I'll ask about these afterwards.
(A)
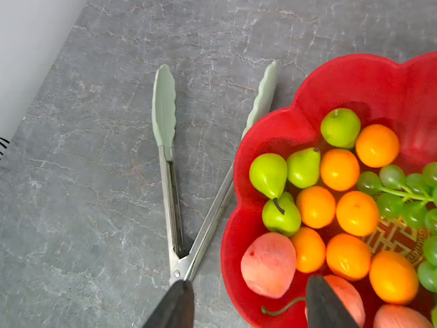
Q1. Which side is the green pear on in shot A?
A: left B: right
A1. B

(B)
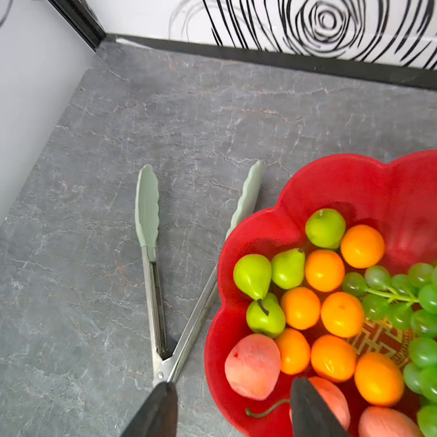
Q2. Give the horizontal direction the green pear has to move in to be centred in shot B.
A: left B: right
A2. A

